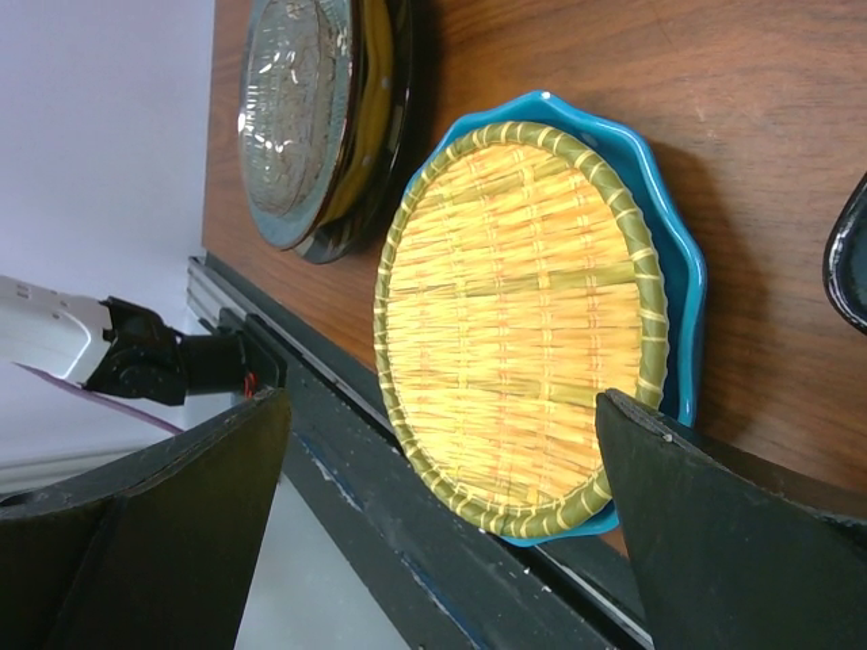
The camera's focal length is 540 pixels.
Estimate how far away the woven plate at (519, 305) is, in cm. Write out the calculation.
Physical size: about 16.8 cm
Edges: (500, 123), (541, 535)
Apparent size = sqrt((541 - 500)^2 + (535 - 123)^2) = 414 px
Distance = focal length * physical size / apparent size = 540 * 16.8 / 414 = 21.9 cm
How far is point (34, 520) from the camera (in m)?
0.058
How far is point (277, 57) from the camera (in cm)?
37.0
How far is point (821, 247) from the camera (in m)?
0.161
